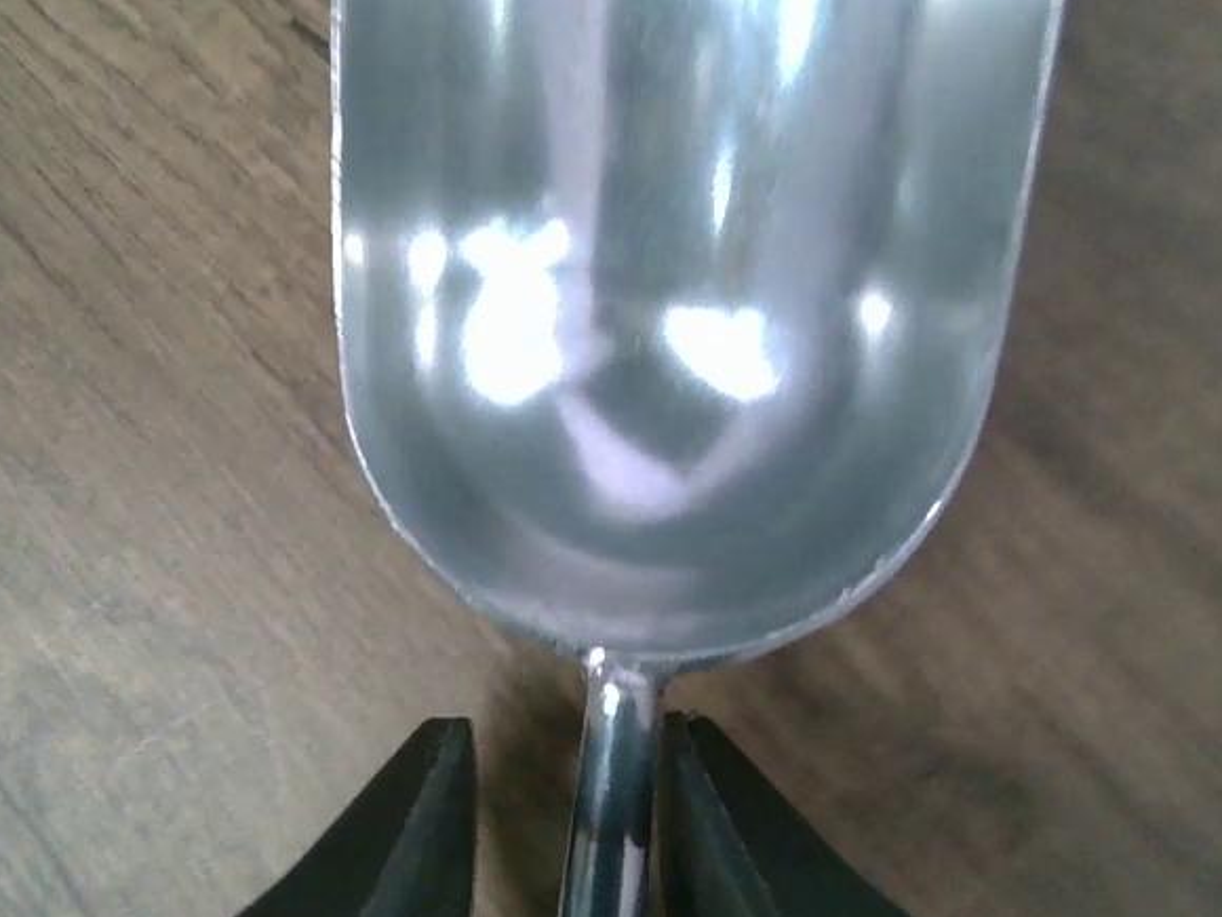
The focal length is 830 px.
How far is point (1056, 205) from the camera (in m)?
0.109
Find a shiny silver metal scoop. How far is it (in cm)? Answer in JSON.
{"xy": [679, 222], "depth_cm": 10.9}
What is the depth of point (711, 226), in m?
0.109
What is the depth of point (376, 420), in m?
0.112
